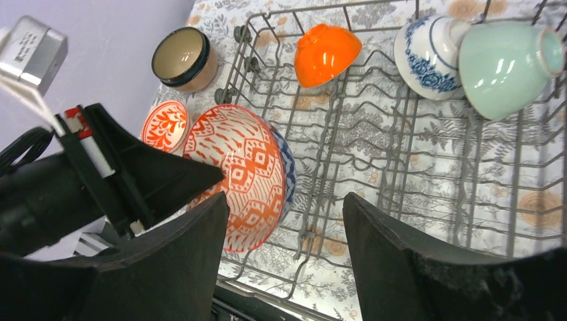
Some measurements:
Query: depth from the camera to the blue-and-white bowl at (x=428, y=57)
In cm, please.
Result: Somewhere near 35.3cm.
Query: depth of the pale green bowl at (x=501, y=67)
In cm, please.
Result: Somewhere near 31.2cm.
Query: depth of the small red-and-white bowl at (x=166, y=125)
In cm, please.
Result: Somewhere near 59.8cm.
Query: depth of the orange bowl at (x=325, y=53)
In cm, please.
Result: Somewhere near 42.7cm.
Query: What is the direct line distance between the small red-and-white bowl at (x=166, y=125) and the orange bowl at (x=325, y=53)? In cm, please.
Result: That's roughly 36.2cm.
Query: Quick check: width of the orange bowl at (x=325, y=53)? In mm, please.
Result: 102mm or so.
